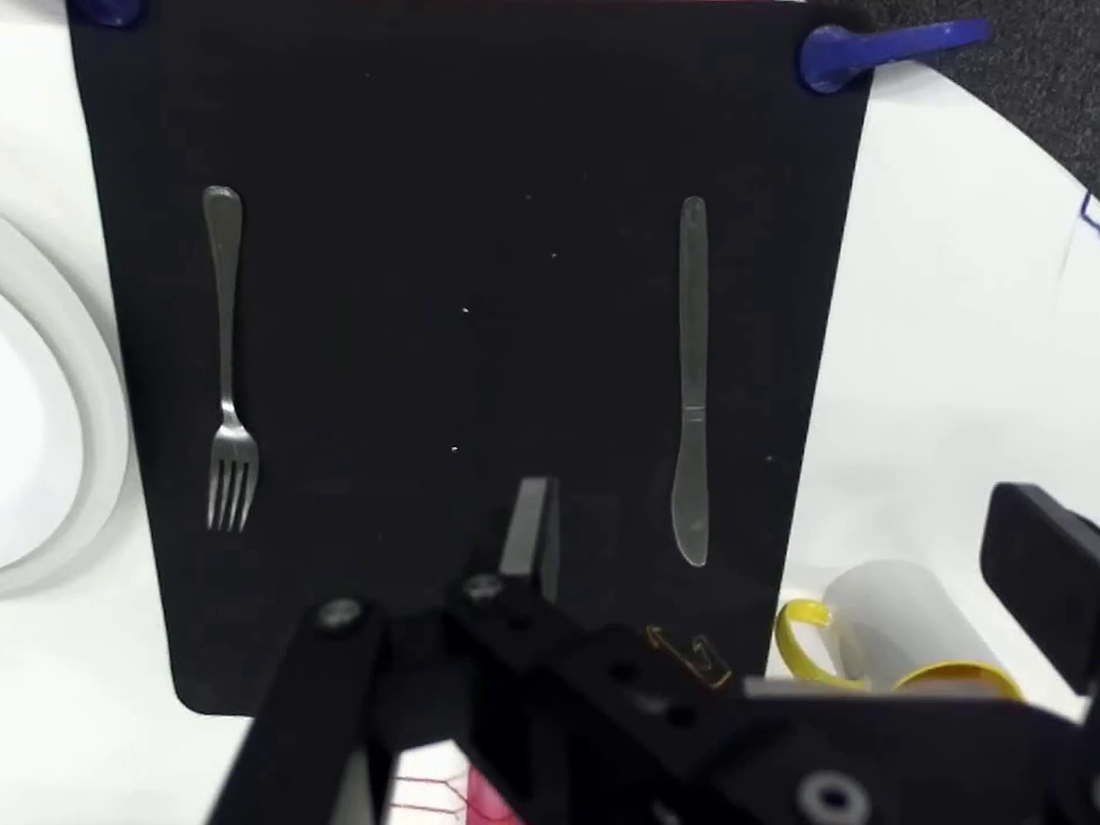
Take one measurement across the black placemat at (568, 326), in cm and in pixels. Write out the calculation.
Actual size ≈ 36.9 cm
Edges: (125, 364), (827, 305)
Apparent size = √((827 - 125)² + (364 - 305)²) = 704 px
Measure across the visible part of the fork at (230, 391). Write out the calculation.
Actual size ≈ 18.9 cm
Edges: (228, 188), (233, 530)
Apparent size = √((233 - 228)² + (530 - 188)²) = 342 px
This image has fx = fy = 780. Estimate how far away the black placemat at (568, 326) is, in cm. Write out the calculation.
Depth = focal length × actual size / apparent size = 780 × 36.9 / 704 = 40.9 cm
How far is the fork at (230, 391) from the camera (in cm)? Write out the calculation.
Depth = focal length × actual size / apparent size = 780 × 18.9 / 342 = 43.1 cm
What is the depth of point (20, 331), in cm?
38.5
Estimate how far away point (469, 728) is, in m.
0.115
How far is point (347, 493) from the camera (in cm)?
44.0
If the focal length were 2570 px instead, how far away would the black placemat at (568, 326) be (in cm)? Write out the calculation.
Depth = focal length × actual size / apparent size = 2570 × 36.9 / 704 = 134.7 cm
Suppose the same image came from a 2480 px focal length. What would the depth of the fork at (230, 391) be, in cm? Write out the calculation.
Depth = focal length × actual size / apparent size = 2480 × 18.9 / 342 = 137.1 cm
